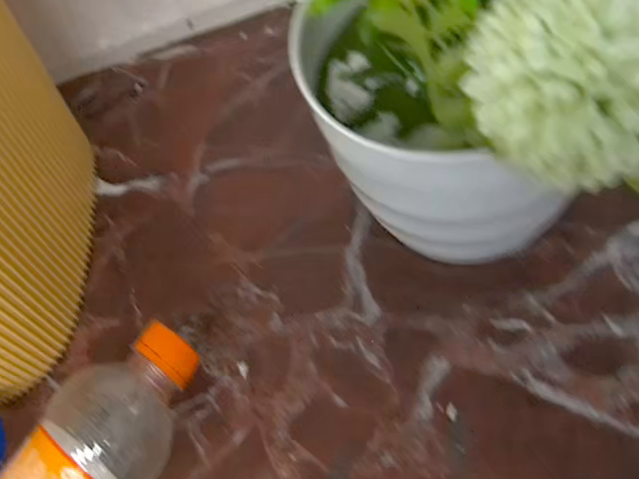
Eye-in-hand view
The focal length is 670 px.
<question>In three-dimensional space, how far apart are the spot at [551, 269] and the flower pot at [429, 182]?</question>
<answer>That's roughly 111 millimeters.</answer>
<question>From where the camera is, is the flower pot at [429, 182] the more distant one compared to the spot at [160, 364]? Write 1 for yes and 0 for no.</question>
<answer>0</answer>
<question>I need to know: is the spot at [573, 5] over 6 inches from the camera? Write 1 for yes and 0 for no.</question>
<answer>1</answer>
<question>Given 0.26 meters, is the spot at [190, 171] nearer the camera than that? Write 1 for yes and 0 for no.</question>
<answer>0</answer>
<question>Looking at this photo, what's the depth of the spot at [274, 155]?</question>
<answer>410 millimeters, roughly.</answer>
